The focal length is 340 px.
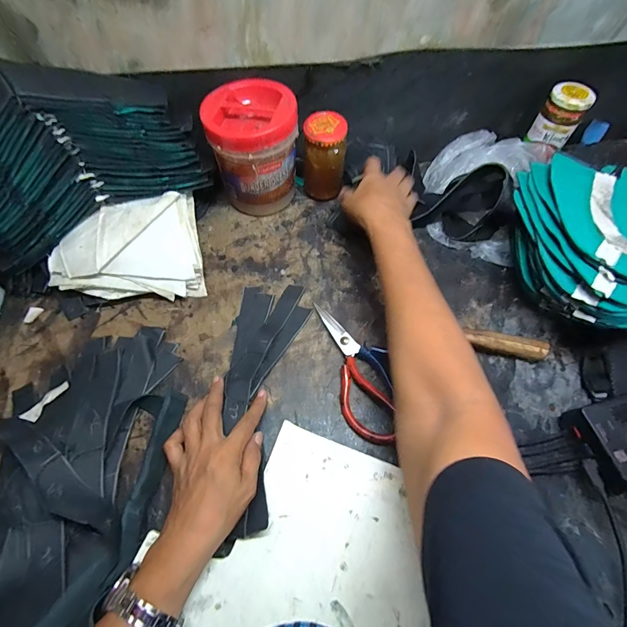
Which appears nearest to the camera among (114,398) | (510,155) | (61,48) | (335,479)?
(335,479)

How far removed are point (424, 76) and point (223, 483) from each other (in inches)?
23.54

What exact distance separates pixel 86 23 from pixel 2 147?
181 mm

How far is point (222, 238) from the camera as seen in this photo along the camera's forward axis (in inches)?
19.87

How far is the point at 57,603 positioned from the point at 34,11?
60.2 centimetres

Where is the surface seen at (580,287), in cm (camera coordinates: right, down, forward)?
(27.6, -2.7, 34.7)

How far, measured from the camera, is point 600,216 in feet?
1.19

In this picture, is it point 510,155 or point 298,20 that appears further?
point 510,155

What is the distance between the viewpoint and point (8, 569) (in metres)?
0.29

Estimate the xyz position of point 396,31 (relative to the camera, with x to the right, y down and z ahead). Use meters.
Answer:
(0.111, -0.375, 0.446)

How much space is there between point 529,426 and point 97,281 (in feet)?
1.78

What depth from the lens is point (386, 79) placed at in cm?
49.5

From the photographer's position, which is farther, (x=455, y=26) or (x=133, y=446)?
(x=455, y=26)

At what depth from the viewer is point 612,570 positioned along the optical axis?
12.41 inches

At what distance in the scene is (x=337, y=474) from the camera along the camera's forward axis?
33.7cm

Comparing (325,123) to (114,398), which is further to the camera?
(325,123)

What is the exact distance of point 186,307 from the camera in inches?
17.63

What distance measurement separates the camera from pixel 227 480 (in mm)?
302

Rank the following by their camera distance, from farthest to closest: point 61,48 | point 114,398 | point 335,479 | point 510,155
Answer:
point 510,155, point 61,48, point 114,398, point 335,479

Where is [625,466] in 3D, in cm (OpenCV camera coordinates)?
(29.6, 14.5, 31.9)

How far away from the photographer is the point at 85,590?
291 millimetres

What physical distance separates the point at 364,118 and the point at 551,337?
423 mm

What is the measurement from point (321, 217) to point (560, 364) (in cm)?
38.1
